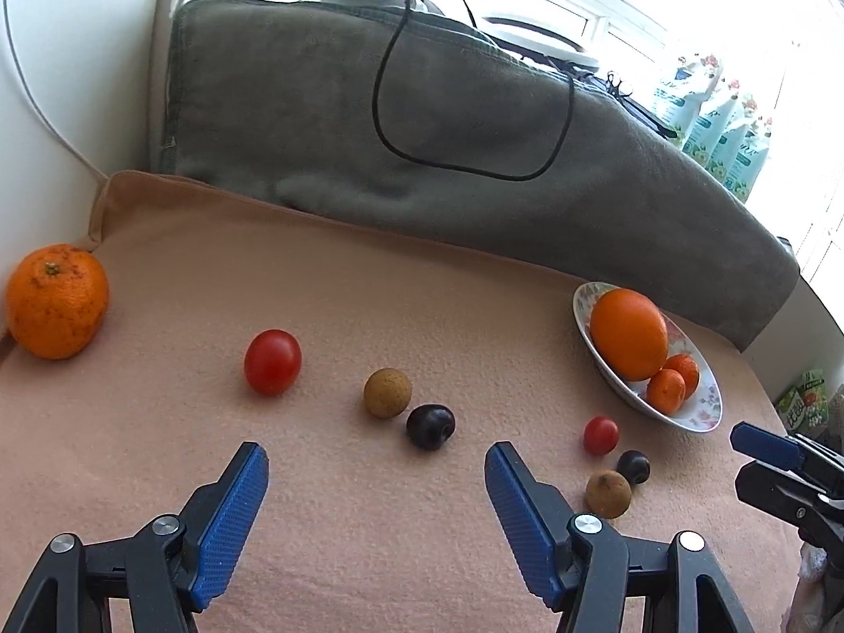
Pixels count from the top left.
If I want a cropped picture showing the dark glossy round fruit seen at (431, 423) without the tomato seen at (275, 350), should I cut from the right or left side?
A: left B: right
A
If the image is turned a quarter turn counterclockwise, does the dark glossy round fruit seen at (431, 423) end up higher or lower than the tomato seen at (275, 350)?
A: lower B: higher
B
